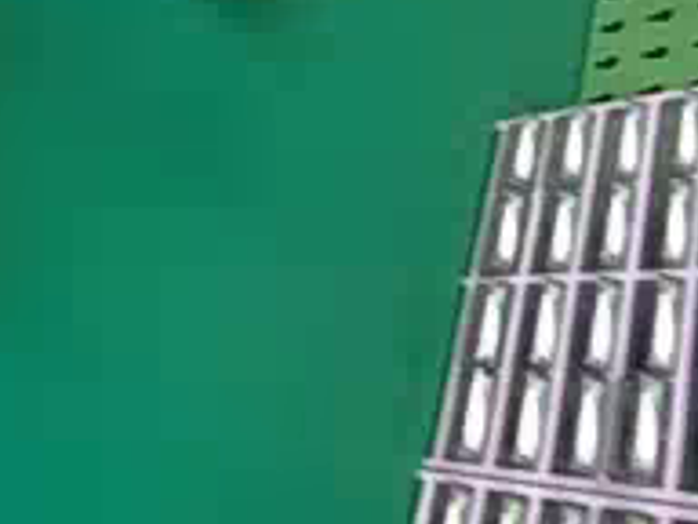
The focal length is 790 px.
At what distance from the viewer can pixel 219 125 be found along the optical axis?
0.462m

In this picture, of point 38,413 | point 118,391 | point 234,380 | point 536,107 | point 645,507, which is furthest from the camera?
point 536,107

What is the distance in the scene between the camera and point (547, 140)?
2.341 feet

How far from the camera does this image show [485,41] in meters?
0.743

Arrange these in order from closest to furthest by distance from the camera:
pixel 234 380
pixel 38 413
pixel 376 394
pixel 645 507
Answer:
1. pixel 38 413
2. pixel 234 380
3. pixel 645 507
4. pixel 376 394

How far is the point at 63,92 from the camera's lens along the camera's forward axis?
1.224ft

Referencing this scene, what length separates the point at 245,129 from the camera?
47.9cm

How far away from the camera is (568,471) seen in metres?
0.571

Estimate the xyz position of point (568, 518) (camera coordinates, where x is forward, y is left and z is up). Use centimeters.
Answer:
(54.9, -14.7, -17.4)

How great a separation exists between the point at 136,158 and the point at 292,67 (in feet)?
0.499

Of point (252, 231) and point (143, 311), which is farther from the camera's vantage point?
point (252, 231)

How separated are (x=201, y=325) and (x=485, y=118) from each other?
396mm

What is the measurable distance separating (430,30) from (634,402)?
328mm

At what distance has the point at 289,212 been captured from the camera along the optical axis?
0.508 m

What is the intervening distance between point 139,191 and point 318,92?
17.6 cm

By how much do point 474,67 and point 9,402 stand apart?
0.522 meters

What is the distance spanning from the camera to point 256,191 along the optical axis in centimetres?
48.5

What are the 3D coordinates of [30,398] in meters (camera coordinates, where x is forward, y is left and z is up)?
(0.348, 0.148, -0.064)

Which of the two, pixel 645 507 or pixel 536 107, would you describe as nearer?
pixel 645 507

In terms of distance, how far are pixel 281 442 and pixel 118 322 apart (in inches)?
5.96

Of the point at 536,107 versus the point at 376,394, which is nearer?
the point at 376,394

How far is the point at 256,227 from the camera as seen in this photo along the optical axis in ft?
1.586

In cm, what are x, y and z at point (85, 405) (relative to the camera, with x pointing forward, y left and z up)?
(37.2, 13.0, -7.1)
